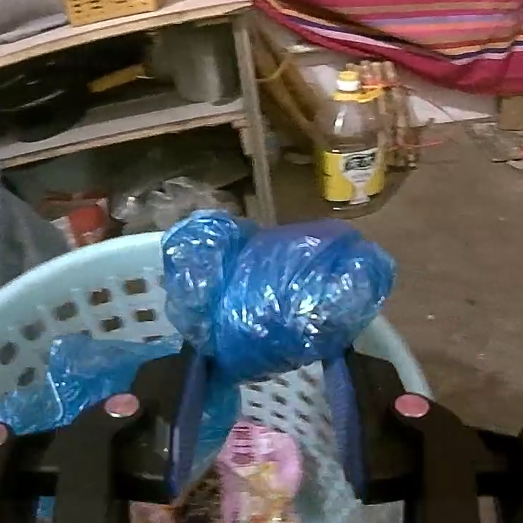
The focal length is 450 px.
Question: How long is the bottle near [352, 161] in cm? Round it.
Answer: 33

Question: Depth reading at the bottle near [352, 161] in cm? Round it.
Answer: 95

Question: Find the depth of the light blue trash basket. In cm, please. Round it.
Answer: 25

